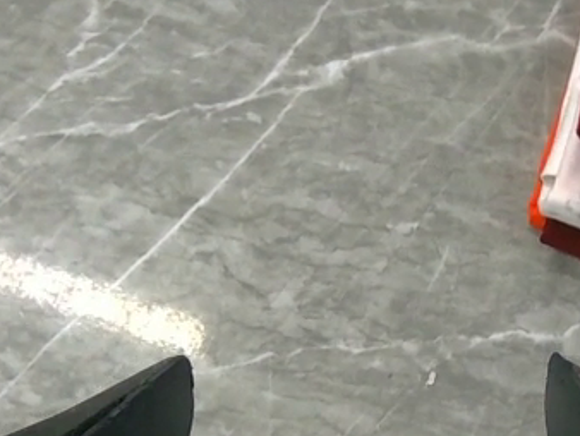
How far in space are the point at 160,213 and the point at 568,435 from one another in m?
0.287

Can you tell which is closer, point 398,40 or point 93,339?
point 93,339

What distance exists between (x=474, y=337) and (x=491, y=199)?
0.263 ft

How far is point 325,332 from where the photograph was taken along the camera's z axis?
1.147 feet

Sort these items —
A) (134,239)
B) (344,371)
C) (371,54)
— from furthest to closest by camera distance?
(371,54), (134,239), (344,371)

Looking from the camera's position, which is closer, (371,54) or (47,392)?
(47,392)

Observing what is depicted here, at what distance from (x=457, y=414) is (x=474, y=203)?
118 millimetres

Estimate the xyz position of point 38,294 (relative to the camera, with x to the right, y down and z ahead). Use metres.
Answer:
(-0.126, 0.040, 0.361)

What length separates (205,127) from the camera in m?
0.392

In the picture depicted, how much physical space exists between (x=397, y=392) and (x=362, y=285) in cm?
5.9

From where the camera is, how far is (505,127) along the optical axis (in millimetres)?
388

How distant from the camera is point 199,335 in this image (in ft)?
1.151

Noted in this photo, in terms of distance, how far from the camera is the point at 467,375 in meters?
0.339

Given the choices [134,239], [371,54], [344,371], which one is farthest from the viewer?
[371,54]

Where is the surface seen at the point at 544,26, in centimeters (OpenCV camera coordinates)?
(15.7, -11.9, 41.2)

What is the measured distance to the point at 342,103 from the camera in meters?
0.396

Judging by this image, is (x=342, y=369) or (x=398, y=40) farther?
(x=398, y=40)

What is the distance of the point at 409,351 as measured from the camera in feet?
1.130

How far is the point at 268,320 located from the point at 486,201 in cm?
13.8

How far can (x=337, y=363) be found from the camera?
1.128 ft

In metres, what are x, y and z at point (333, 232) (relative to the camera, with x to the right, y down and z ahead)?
(0.024, 0.008, 0.369)

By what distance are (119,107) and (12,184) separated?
69 mm

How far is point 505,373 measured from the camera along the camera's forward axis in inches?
13.32
